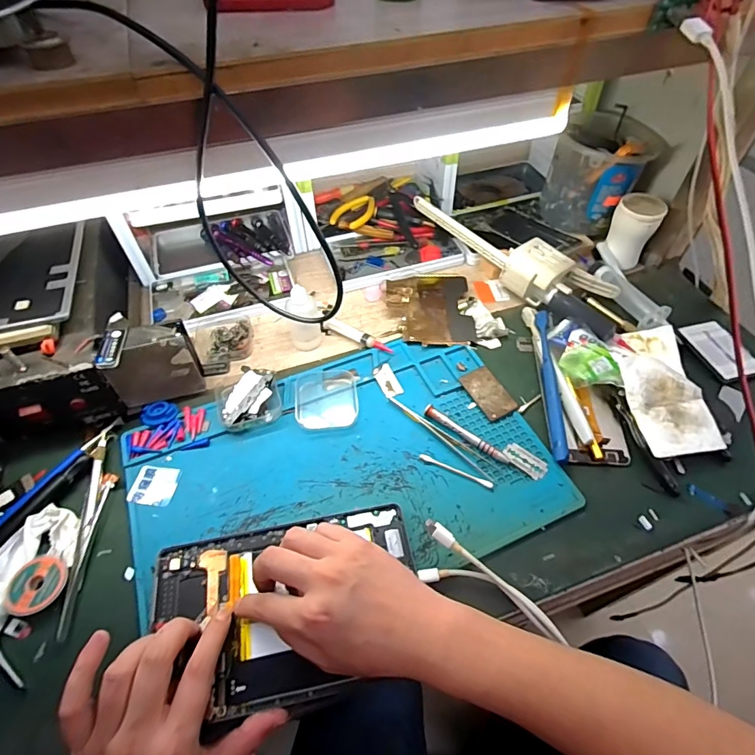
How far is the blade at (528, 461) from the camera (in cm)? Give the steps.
Edges: (505, 446), (545, 475)
True size across the line of sight ≈ 4.7 cm
Size in pixels = √((545 - 505)² + (475 - 446)²) = 49 px
Focal length ≈ 450 px
Distance = focal length × true size / size in pixels = 450 × 4.7 / 49 = 43.2 cm
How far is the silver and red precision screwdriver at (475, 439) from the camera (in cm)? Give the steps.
Edges: (425, 408), (514, 466)
True size across the line of sight ≈ 10.4 cm
Size in pixels = √((514 - 425)² + (466 - 408)²) = 106 px
Distance = focal length × true size / size in pixels = 450 × 10.4 / 106 = 44.2 cm
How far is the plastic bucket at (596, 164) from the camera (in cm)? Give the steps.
Edges: (634, 117), (549, 225)
True size across the line of sight ≈ 18.4 cm
Size in pixels = √((634 - 549)² + (225 - 117)²) = 137 px
Distance = focal length × true size / size in pixels = 450 × 18.4 / 137 = 60.4 cm
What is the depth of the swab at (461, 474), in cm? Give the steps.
Edges: (418, 456), (494, 487)
True size across the line of sight ≈ 7.7 cm
Size in pixels = √((494 - 418)² + (487 - 456)²) = 82 px
Distance = focal length × true size / size in pixels = 450 × 7.7 / 82 = 42.3 cm
